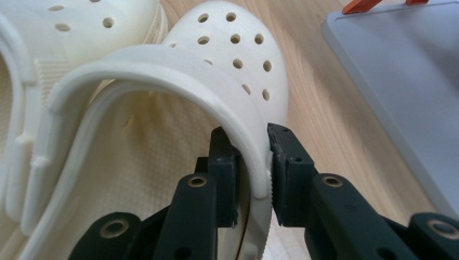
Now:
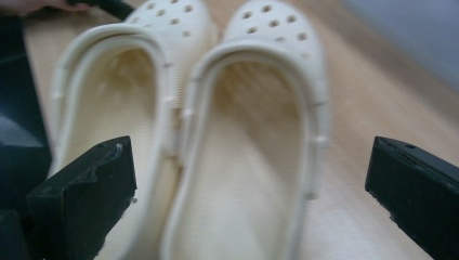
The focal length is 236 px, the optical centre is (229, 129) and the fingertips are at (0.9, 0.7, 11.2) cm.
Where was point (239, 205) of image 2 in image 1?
out of view
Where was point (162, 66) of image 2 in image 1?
[19, 84]
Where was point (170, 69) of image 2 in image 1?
[32, 91]
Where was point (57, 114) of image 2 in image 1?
out of view
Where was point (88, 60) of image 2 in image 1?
out of view
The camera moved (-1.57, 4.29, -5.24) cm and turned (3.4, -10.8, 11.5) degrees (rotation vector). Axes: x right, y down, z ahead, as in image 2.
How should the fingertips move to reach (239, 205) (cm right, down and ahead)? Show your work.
Match in image 1: out of view, so can't triangulate
Depth by eye ≈ 19.6 cm
Right of the camera = (x − centre x) × depth / focal length = (239 − 229) × 19.6 / 236 = 0.8 cm
Down from the camera = (y − centre y) × depth / focal length = (205 − 129) × 19.6 / 236 = 6.3 cm
Offset = (right, down, depth) − fingertips = (0.8, 6.3, 19.6) − (0.9, 0.7, 11.2) = (-0.1, 5.6, 8.4) cm
If I closed now, would that point be between the fingertips? no
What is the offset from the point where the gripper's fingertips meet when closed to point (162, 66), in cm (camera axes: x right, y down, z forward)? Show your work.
Match in image 1: (19, 84)
Lens distortion: small
Corrected for the turn = (19, 84) rotated by (-3.4, 10.8, -11.5) degrees = (86, 136)
Disparity in x = 86 − 162 = -76 px
Pixels from centre = 86 − 229 = -143 px
Depth = (focal length × move right − pixels from centre × move ahead) / disparity = (236 × (-1.57) − (-143) × (-5.24)) / (-76) = (-370.52 − 749.32) / (-76) = -1119.84 / (-76) = 14.7 cm
Right of the camera = (x − centre x) × depth / focal length = (162 − 229) × 14.7 / 236 = -4.2 cm
Down from the camera = (y − centre y) × depth / focal length = (66 − 129) × 14.7 / 236 = -3.9 cm
Offset = (right, down, depth) − fingertips = (-4.2, -3.9, 14.7) − (0.9, 0.7, 11.2) = (-5.1, -4.6, 3.5) cm
If I closed now, would that point be between the fingertips? no
